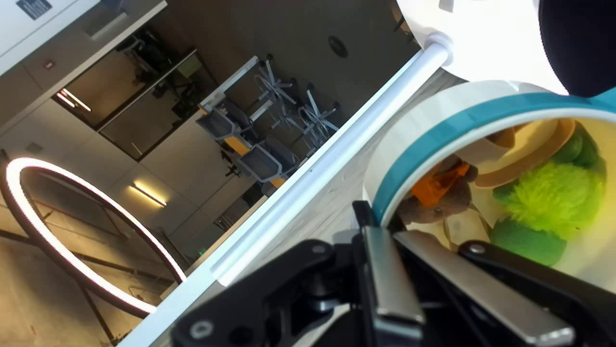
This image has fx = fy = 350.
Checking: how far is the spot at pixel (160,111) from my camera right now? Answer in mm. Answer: 6339 mm
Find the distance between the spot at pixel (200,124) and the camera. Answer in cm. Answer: 416.3 cm
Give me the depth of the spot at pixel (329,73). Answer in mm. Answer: 3632 mm
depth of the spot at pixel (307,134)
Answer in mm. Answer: 4723 mm
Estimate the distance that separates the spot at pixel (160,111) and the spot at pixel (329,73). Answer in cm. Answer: 395.2 cm
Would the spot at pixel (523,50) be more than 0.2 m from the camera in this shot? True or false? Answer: true
